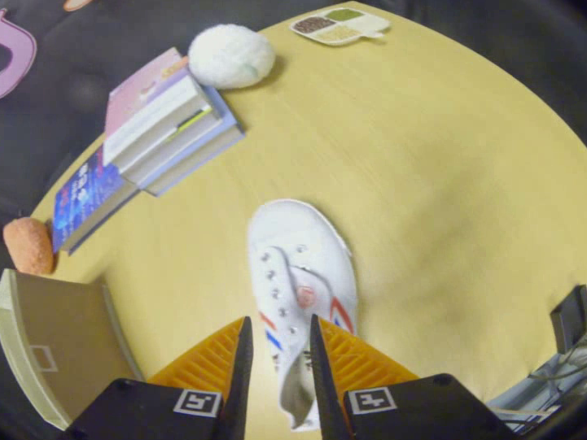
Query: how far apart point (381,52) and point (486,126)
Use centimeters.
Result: My estimate is 21.6 centimeters.
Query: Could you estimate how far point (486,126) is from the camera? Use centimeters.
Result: Maybe 25.6 centimeters.
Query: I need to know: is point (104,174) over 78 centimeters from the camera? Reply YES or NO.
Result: NO
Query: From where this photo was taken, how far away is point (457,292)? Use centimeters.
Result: Approximately 22.5 centimeters.
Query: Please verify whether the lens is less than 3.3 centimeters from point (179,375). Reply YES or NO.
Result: NO
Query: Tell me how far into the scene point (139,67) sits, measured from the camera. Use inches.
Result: The camera is 18.2 inches from point (139,67).
